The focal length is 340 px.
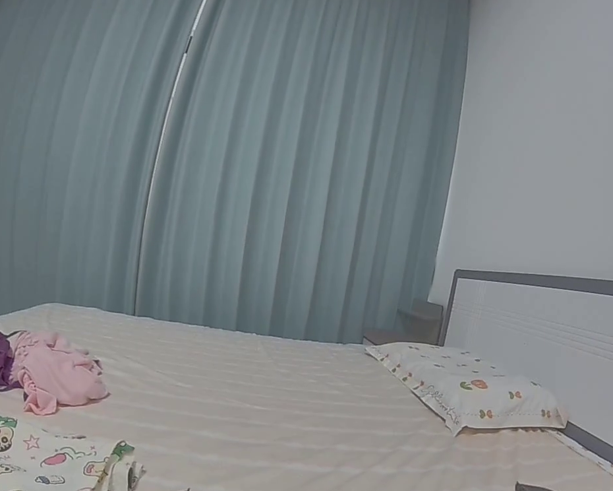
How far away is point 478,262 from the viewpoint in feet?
4.936

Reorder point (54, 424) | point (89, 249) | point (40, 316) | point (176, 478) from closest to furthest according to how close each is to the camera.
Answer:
point (176, 478) < point (54, 424) < point (40, 316) < point (89, 249)

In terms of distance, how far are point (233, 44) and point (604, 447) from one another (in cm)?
241.8

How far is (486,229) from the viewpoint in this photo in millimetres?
1489

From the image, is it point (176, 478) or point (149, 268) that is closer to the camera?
point (176, 478)

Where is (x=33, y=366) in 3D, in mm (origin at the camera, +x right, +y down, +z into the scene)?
(-551, 206, 554)

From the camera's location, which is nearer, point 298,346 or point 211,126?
point 298,346

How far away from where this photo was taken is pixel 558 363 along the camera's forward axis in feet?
2.747

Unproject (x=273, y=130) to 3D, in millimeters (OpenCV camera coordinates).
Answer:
(-186, -633, 1894)

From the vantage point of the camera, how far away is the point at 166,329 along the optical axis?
53.00 inches

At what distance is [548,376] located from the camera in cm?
85.8

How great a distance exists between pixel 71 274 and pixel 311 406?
5.458 feet

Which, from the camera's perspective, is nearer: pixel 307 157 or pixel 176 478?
pixel 176 478

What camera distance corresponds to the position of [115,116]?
1798mm

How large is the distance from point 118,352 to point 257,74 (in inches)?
63.59

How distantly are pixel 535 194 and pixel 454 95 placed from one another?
1116mm

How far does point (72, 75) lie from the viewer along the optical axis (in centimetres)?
179.1

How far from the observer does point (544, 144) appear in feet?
3.866

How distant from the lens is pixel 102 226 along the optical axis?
1.762 metres

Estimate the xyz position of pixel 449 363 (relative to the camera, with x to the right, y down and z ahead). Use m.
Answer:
(0.496, 0.395, 1.065)

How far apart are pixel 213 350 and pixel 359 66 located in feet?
5.791

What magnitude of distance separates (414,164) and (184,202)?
1.306 metres

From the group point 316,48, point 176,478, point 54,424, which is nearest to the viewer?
point 176,478
